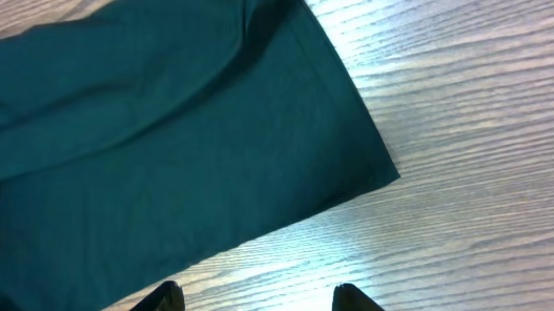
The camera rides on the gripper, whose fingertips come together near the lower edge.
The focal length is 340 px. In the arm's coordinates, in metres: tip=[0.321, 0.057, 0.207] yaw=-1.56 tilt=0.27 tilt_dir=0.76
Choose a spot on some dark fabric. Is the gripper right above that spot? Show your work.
Dark fabric: at (148, 130)
Going straight down, the gripper lands at: (303, 161)
Offset right in the picture ≈ -0.148 m
Offset up in the picture ≈ 0.023 m
Picture right, in the arm's axes = (cos(yaw), sin(yaw)) = (cos(-1.56), sin(-1.56)) = (0.011, -1.000)
Picture up, in the arm's axes = (-sin(yaw), cos(yaw)) = (1.000, 0.011)
Move = offset right × picture right + offset up × picture up = -0.148 × (0.011, -1.000) + 0.023 × (1.000, 0.011) = (0.021, 0.148) m
Goal = tip + move = (0.321, 0.057) + (0.021, 0.148) = (0.342, 0.205) m
Distance to move = √(0.021² + 0.148²) = 0.149 m
Lined up (within 0.02 m)? 0.149 ≥ 0.02, so no
